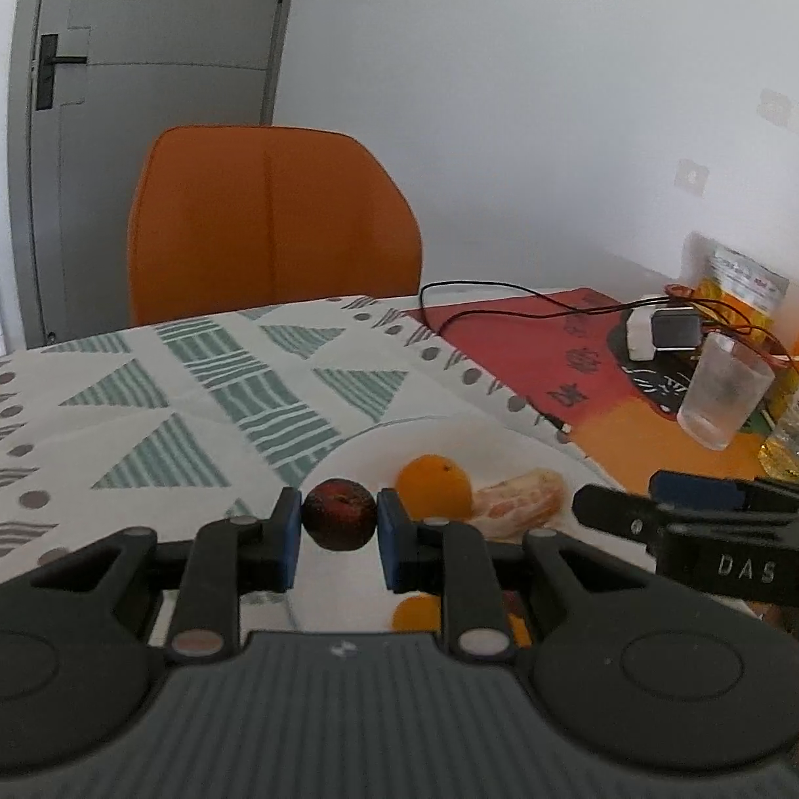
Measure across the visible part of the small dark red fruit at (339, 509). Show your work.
Physical span ≈ 2.1 cm
Opposite edges: (339, 478), (339, 550)
Span in the image = 550 − 478 = 72 px
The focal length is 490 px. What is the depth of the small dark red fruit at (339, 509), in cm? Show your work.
Depth = focal length × physical span / span in the image = 490 × 2.1 / 72 = 14.3 cm
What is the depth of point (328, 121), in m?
1.267
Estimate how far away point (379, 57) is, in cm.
104.8
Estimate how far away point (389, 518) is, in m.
0.118
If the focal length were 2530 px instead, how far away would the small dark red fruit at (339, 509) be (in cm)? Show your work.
Depth = focal length × physical span / span in the image = 2530 × 2.1 / 72 = 73.8 cm
